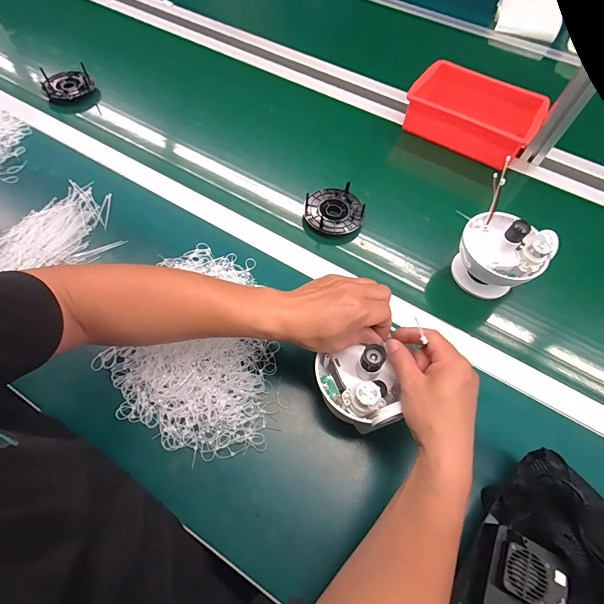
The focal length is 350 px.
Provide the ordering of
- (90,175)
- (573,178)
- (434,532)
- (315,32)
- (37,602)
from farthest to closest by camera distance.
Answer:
1. (315,32)
2. (573,178)
3. (90,175)
4. (434,532)
5. (37,602)

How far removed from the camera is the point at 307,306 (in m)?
0.35

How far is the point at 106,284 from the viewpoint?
33.0cm

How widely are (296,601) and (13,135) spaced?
864mm

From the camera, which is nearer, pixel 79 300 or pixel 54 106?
pixel 79 300

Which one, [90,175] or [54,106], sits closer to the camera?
[90,175]

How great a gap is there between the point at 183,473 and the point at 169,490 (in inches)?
0.80

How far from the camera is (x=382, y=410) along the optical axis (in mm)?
350

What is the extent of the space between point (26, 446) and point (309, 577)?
0.29m

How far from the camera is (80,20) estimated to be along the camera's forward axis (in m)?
0.93

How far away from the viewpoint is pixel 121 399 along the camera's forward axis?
42.6cm

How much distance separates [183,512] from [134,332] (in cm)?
20.1

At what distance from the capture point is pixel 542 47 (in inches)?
37.29

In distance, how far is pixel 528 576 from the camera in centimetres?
32.2

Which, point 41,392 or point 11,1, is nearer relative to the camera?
point 41,392

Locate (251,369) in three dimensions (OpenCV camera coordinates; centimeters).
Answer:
(-6.4, 8.7, 44.4)

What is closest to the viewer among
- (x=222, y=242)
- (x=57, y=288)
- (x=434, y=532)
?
(x=434, y=532)

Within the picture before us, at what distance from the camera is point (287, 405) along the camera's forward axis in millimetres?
435

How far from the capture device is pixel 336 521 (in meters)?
0.38

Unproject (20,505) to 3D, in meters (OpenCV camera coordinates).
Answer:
(-0.179, 0.130, 0.220)

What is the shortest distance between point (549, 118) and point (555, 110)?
1.4cm

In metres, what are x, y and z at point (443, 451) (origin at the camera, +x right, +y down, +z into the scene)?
(0.119, 0.125, 0.291)

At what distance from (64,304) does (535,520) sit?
51.0cm
